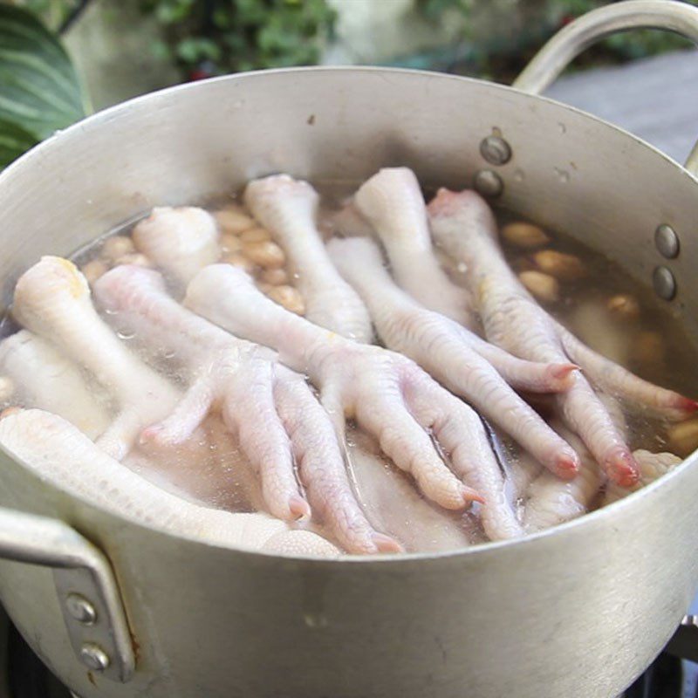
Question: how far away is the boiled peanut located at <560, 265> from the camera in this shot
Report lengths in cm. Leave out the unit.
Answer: 56.6

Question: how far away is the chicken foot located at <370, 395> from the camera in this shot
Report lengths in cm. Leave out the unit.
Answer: 47.7

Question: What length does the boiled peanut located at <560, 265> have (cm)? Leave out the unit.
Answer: 2.1

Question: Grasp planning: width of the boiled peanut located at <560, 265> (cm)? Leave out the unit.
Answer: 1.0

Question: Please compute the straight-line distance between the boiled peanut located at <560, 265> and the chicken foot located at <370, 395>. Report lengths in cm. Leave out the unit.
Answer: 12.3

